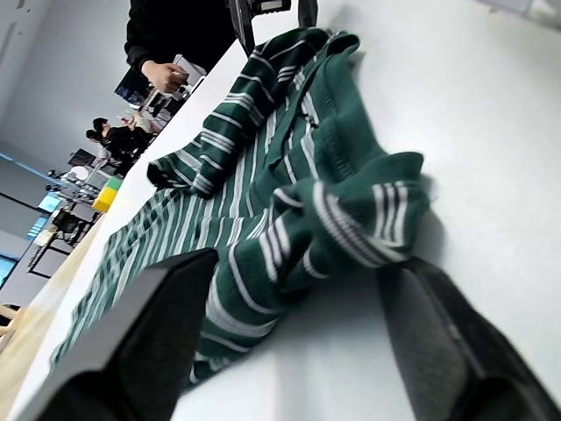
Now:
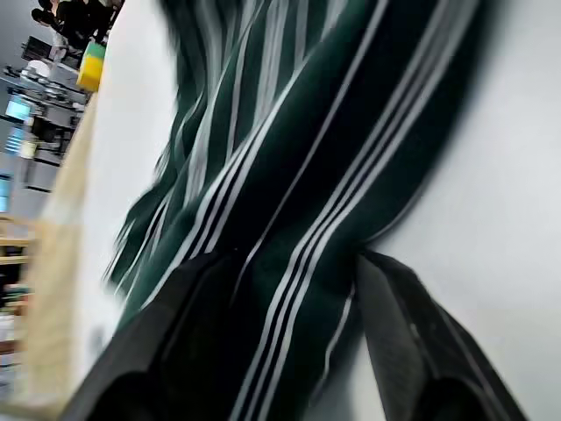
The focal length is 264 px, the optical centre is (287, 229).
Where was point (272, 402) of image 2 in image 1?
out of view
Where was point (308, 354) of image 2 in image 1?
out of view
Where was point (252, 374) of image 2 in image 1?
out of view
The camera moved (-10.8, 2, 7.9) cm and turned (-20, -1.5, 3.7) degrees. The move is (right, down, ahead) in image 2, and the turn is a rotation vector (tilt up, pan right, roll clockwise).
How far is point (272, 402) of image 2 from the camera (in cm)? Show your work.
In image 1: out of view, so can't triangulate
Estimated depth ≈ 8.5 cm
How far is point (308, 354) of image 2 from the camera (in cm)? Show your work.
In image 1: out of view, so can't triangulate
Estimated depth ≈ 8.6 cm
